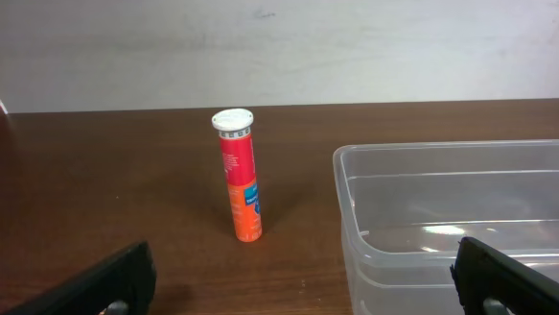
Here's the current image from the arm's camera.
Check whether the white cap sits less than 8 centimetres away from the jaw tips. Return a boolean. -> false
How far do the fingertips need to slide left or right to match up with the container near <519, 194>? Use cm. Round it. Use a full sentence. -> The TCP must translate sideways to align with the container near <519, 194>, by 23 centimetres to the right.
Teleop check — nudging the hand 29 centimetres forward, would it still be short of the container near <519, 194>? Return a boolean. -> false
